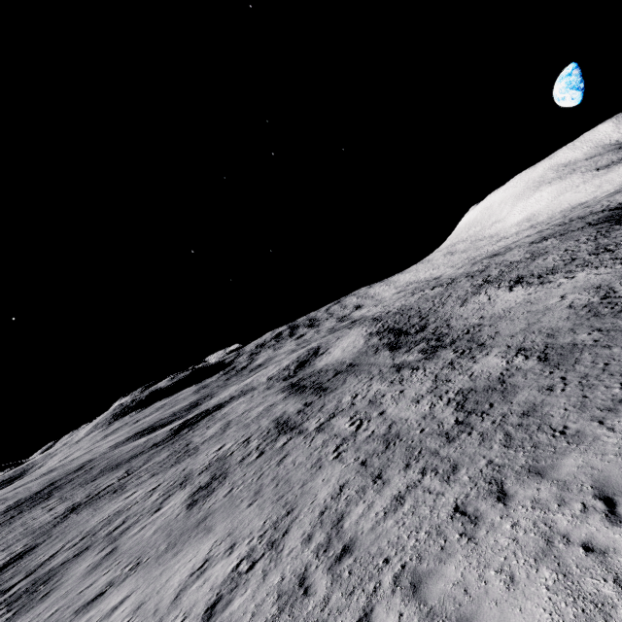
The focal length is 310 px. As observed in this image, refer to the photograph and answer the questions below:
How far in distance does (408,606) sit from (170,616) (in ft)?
24.7

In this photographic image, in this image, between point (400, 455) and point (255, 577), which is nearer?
point (255, 577)

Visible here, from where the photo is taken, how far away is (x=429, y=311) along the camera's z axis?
51.8m

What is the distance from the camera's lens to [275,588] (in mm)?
7988

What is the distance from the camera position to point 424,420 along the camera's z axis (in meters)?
14.8

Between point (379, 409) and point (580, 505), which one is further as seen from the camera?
point (379, 409)

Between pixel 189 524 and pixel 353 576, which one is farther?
pixel 189 524

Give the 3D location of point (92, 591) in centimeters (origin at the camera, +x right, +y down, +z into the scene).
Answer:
(-927, 1191, 1321)

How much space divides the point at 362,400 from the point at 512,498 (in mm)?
16131

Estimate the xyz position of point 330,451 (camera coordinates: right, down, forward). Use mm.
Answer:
(1048, 7387, 16359)

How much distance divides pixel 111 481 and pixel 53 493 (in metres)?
13.1

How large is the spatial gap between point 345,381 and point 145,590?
76.7 feet

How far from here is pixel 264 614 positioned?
285 inches

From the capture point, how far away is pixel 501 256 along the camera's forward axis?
75250mm

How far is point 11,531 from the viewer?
31125 mm

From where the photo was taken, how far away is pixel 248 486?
663 inches

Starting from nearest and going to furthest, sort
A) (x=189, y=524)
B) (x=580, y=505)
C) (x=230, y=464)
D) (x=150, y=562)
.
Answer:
1. (x=580, y=505)
2. (x=150, y=562)
3. (x=189, y=524)
4. (x=230, y=464)

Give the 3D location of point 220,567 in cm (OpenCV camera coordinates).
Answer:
(-302, 852, 1034)

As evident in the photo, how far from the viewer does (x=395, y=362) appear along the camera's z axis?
31.3 metres

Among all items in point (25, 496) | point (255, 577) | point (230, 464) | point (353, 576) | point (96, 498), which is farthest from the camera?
point (25, 496)

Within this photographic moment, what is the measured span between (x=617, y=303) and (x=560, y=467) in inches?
761

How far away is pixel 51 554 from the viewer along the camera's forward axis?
20703 millimetres

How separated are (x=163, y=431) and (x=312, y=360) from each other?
2846 centimetres
